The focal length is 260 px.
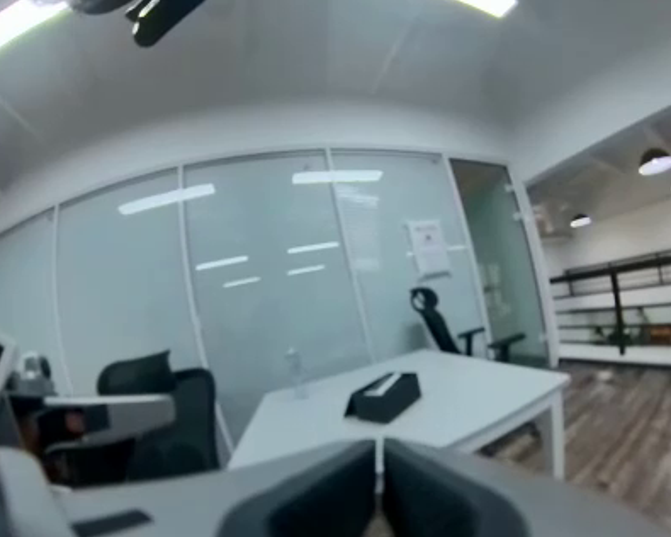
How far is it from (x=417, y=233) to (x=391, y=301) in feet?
1.979

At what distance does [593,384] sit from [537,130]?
256.8 cm

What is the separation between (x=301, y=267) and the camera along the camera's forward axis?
5.865 ft

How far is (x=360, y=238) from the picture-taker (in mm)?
1911

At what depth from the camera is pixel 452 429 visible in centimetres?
49.2

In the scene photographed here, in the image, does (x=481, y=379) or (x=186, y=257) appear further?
(x=186, y=257)

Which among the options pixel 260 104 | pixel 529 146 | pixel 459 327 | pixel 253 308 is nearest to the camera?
pixel 253 308

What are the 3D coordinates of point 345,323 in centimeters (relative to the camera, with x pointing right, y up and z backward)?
(6.6, -37.9, -174.1)

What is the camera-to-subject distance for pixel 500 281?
222.8 cm

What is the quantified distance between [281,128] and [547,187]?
3658mm

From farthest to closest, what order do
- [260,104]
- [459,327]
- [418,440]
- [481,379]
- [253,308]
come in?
[260,104] > [459,327] > [253,308] > [481,379] > [418,440]

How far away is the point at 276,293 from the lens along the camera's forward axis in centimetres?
172.1

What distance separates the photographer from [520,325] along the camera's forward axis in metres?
2.141

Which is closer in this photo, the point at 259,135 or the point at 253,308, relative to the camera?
the point at 253,308

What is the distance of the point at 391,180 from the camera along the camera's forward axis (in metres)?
2.079

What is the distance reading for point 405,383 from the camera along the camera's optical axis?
70.3 centimetres

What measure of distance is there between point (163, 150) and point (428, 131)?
7.479 feet

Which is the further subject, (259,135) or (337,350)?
(259,135)

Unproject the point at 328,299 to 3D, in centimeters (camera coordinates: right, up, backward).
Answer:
(-4.9, -21.4, -176.3)

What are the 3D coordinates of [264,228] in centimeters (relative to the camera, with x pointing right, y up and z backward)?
(-49.6, 28.2, -181.3)

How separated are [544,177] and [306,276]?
2.689m

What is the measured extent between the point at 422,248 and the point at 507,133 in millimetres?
2028

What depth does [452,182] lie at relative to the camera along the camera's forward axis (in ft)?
7.158
